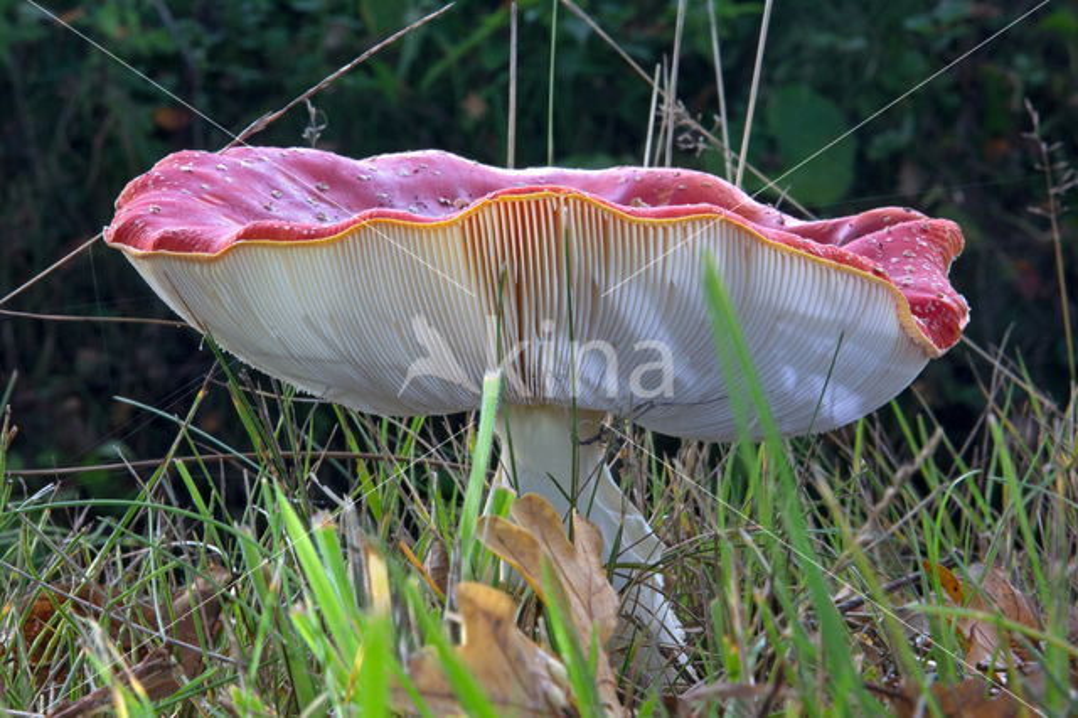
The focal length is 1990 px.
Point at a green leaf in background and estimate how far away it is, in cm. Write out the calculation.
Pixel: (805, 139)
Opposite edges: (790, 85), (832, 201)
Size in the image = sqrt((832 - 790)^2 + (201 - 85)^2) = 123 px
Physical size: about 4.8 cm
Depth = focal length * physical size / size in the image = 1990 * 4.8 / 123 = 77.7 cm
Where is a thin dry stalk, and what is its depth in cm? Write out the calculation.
Pixel: (1053, 221)
Opposite edges: (1026, 100), (1073, 380)
Size in the image = sqrt((1073 - 1026)^2 + (380 - 100)^2) = 284 px
Physical size: about 7.0 cm
Depth = focal length * physical size / size in the image = 1990 * 7.0 / 284 = 49.0 cm
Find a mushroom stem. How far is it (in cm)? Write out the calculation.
Pixel: (590, 492)
Opposite edges: (519, 405), (683, 642)
Size in the image = sqrt((683 - 519)^2 + (642 - 405)^2) = 288 px
Physical size: about 5.8 cm
Depth = focal length * physical size / size in the image = 1990 * 5.8 / 288 = 40.1 cm
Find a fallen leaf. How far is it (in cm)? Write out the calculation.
Pixel: (561, 557)
Opposite edges: (511, 514), (617, 619)
Size in the image = sqrt((617 - 511)^2 + (619 - 514)^2) = 149 px
Physical size: about 2.5 cm
Depth = focal length * physical size / size in the image = 1990 * 2.5 / 149 = 33.4 cm
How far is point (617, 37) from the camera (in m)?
0.792
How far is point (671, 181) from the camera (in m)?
0.419
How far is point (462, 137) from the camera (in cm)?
81.1
